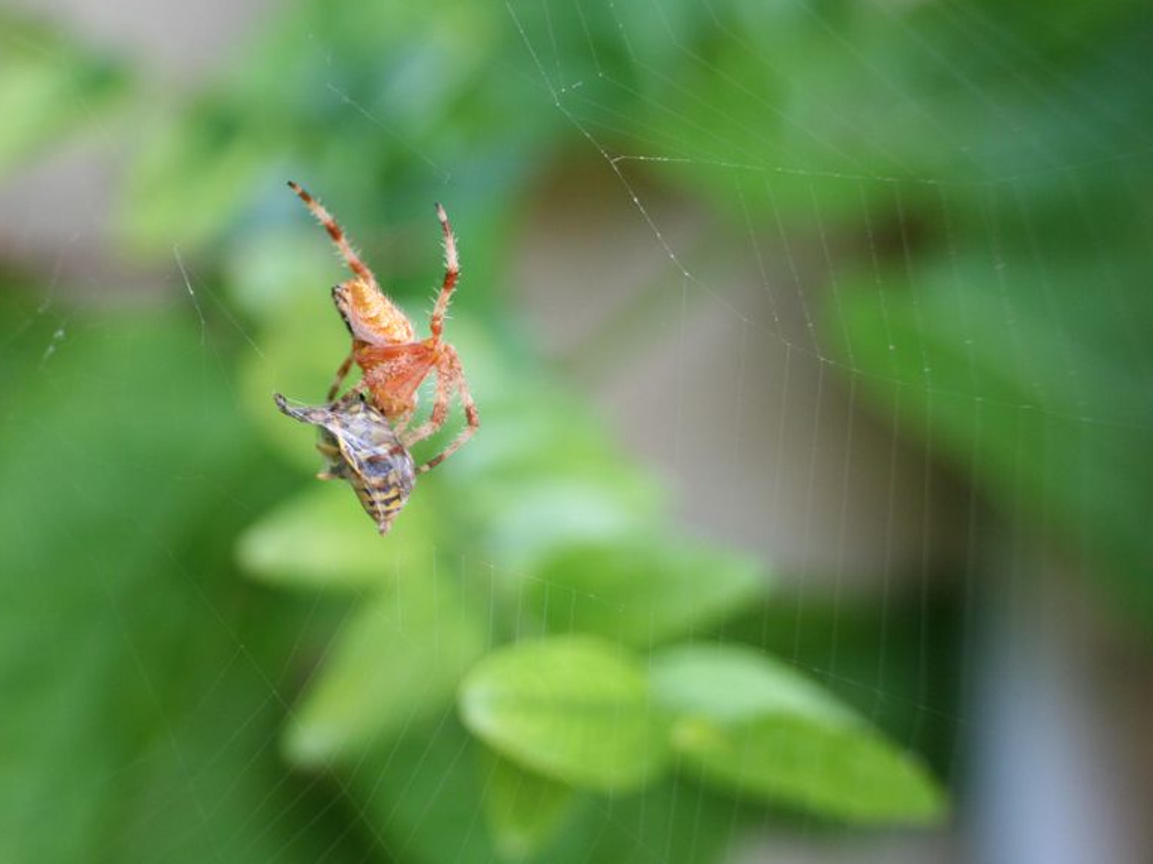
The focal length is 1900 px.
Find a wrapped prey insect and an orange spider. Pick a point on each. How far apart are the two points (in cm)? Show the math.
Wrapped prey insect: pixel (360, 453), depth ≈ 12.9 cm
Orange spider: pixel (399, 342), depth ≈ 14.3 cm
Gap across the image ≈ 0.8 cm
Depth gap = 14.3 - 12.9 = 1.4 cm
Total distance = sqrt(gap across the image^2 + depth gap^2) = sqrt(0.8^2 + 1.4^2) = 1.6 cm
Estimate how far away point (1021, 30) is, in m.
0.183
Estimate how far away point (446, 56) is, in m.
0.163
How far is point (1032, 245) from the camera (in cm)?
17.8
